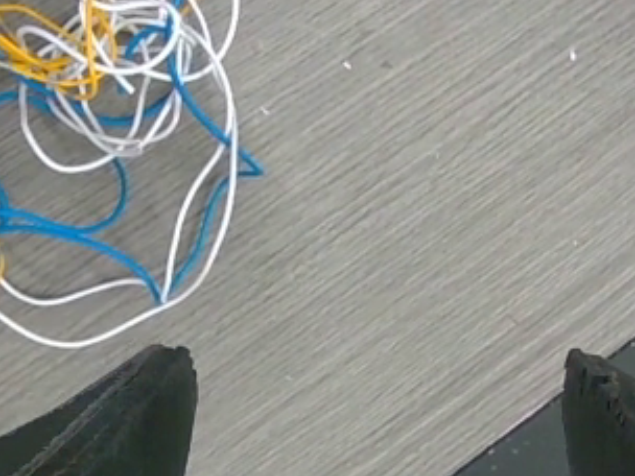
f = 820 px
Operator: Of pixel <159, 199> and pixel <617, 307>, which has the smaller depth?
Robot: pixel <159, 199>
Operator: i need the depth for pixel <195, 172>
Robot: around 29.5 cm
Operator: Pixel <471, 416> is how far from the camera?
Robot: around 34.6 cm
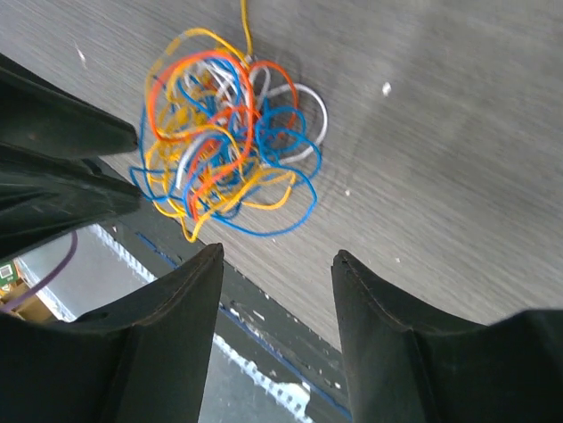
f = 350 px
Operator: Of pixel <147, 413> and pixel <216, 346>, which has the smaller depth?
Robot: pixel <147, 413>
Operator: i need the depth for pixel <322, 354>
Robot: around 28.4 cm
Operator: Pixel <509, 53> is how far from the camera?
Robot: around 13.5 cm
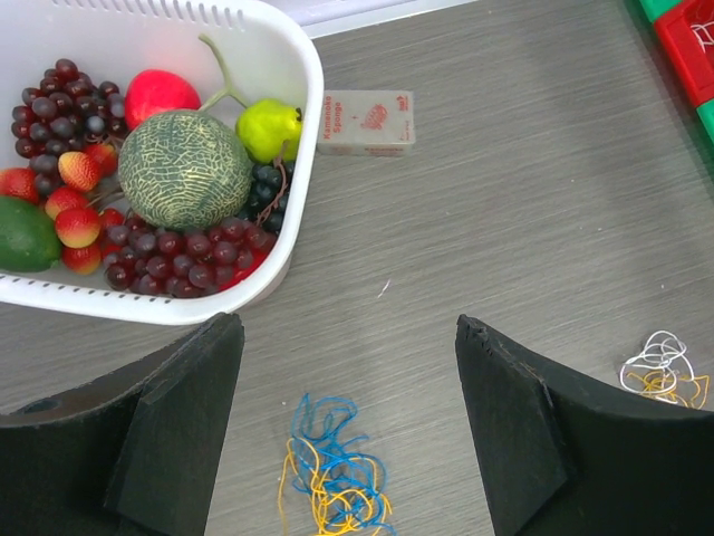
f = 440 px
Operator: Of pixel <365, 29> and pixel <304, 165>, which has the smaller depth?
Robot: pixel <304, 165>
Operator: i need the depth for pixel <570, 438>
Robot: around 7.2 cm
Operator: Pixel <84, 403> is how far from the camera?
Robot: around 7.4 cm
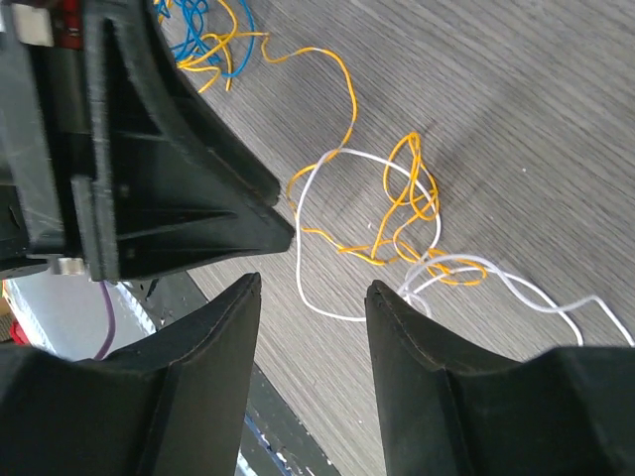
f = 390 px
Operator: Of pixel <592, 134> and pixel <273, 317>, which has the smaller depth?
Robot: pixel <592, 134>
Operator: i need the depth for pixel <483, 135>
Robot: around 17.6 cm
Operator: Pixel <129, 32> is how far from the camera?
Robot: around 10.1 cm
